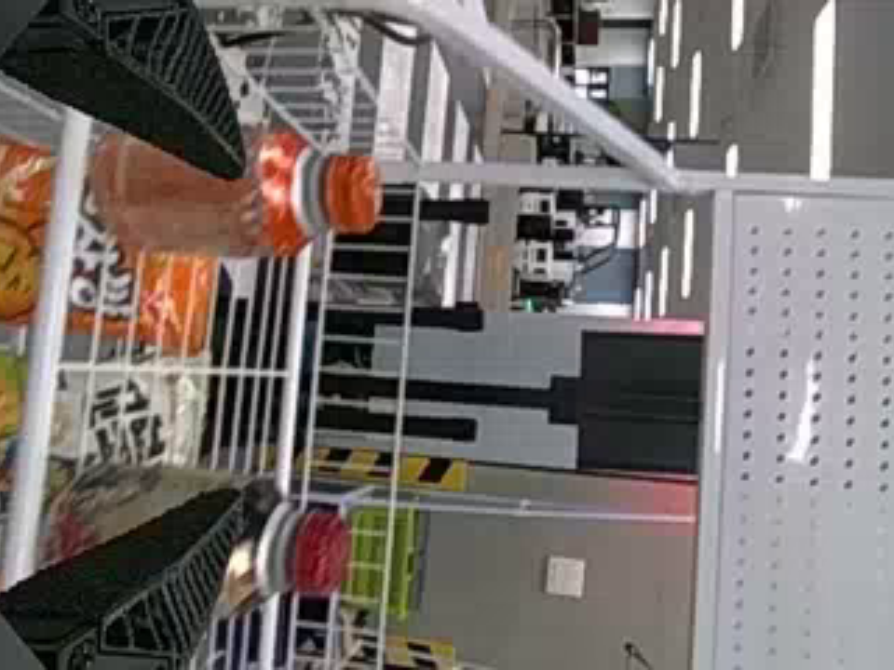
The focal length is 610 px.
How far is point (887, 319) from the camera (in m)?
0.459
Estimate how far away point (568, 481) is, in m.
2.059
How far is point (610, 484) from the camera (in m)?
2.039
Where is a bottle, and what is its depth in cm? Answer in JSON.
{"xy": [305, 194], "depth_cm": 27.7}
